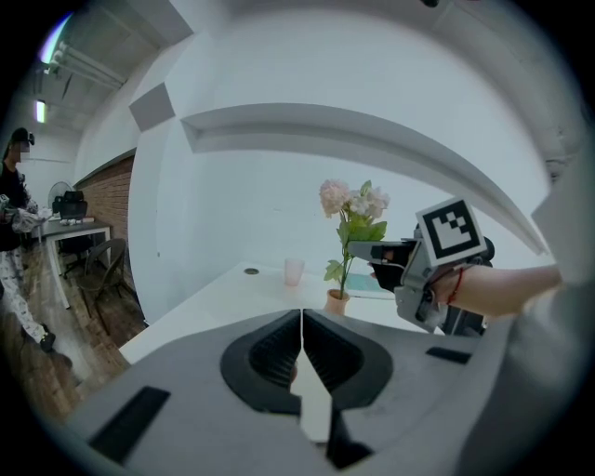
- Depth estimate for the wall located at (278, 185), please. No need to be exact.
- 64 centimeters.
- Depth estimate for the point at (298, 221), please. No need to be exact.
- 66 centimeters.
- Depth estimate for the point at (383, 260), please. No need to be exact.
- 17 centimeters.
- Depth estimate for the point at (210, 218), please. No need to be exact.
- 69 centimeters.
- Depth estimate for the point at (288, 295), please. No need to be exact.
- 48 centimeters.
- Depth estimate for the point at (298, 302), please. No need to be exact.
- 44 centimeters.
